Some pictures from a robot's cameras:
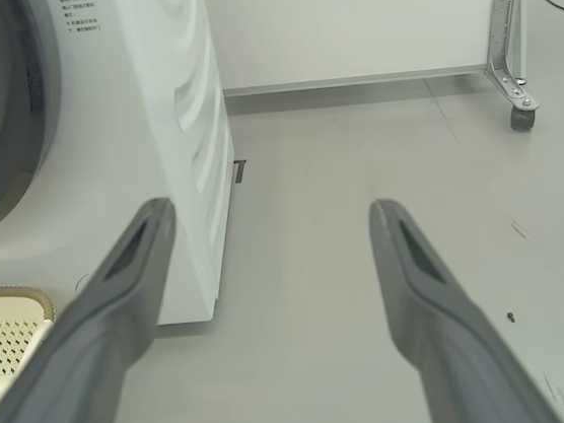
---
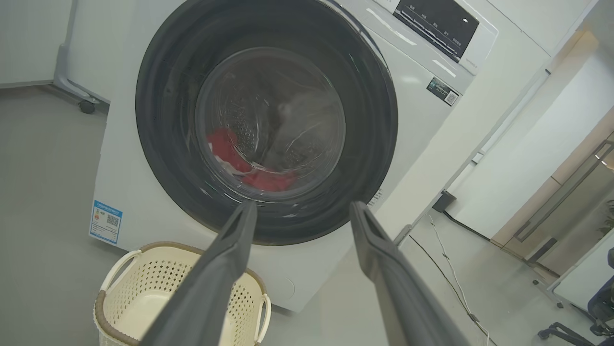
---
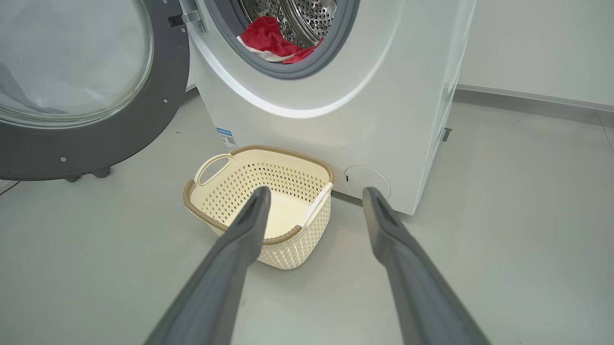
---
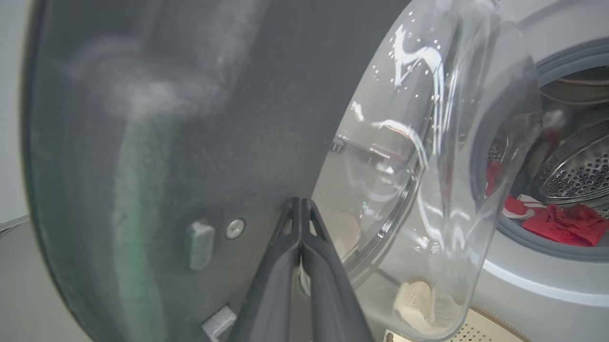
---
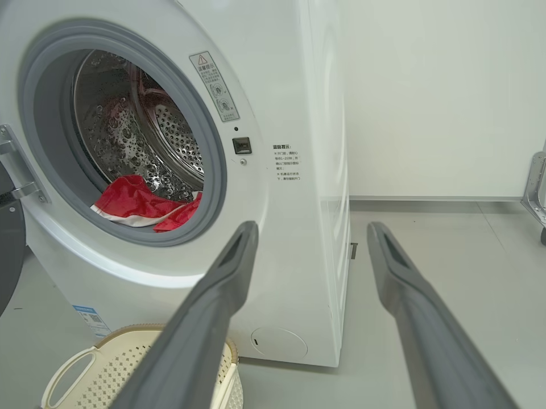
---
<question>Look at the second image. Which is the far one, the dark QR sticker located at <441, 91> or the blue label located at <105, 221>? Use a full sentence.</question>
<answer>Between the dark QR sticker located at <441, 91> and the blue label located at <105, 221>, the one lying at greater depth is the blue label.</answer>
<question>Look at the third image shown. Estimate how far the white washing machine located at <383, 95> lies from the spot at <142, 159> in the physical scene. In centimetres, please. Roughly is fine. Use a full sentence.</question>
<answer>The segment joining the spot at <142, 159> and the white washing machine located at <383, 95> has a length of 85 cm.</answer>
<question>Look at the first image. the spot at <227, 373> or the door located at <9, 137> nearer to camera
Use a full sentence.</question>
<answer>Between the spot at <227, 373> and the door located at <9, 137>, the one closer to the camera is the door located at <9, 137>.</answer>
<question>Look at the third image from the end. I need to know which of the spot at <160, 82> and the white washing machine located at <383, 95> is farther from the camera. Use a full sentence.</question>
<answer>For the spot at <160, 82> versus the white washing machine located at <383, 95>, the deeper object is the spot at <160, 82>.</answer>
